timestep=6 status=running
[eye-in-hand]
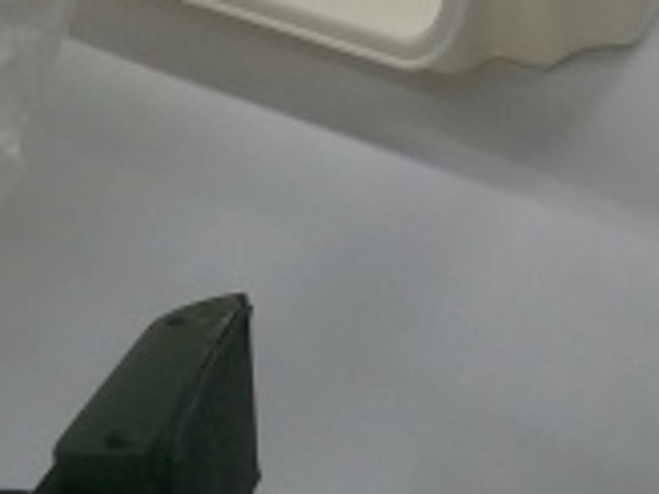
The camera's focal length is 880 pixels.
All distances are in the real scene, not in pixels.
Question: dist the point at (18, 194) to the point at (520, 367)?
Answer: That's roughly 12.7 centimetres.

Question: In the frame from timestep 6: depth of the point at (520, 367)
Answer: The point at (520, 367) sits about 16.3 centimetres away.

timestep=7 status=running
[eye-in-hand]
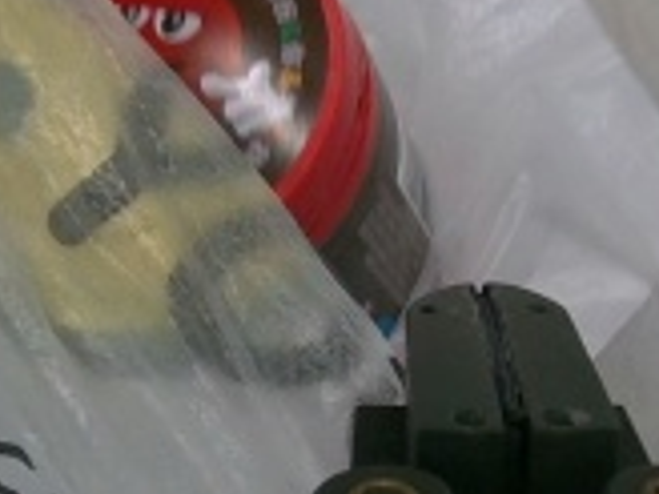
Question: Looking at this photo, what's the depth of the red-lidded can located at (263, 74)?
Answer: Looks like 12.8 centimetres.

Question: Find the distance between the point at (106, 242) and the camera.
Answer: Depth: 9.8 centimetres.

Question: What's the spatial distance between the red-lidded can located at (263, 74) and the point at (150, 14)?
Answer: Roughly 2.2 centimetres in a straight line.

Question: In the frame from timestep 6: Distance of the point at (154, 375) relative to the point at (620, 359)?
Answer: Looks like 10.6 centimetres.

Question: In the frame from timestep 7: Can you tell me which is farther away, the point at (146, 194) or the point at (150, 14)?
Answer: The point at (150, 14) is further away.

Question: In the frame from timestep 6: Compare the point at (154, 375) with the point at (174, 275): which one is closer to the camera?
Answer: The closer one is the point at (154, 375).

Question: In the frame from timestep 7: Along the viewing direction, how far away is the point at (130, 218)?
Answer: Somewhere near 9.9 centimetres.

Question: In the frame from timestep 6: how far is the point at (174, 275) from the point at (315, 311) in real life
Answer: Roughly 3.4 centimetres.

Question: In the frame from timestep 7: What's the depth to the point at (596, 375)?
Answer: The camera is 8.6 centimetres from the point at (596, 375).

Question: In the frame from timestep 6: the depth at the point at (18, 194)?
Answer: About 21.8 centimetres from the camera.

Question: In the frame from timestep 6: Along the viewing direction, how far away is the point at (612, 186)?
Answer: The depth is 18.5 centimetres.

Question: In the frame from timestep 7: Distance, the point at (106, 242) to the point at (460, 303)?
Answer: Roughly 4.3 centimetres in a straight line.

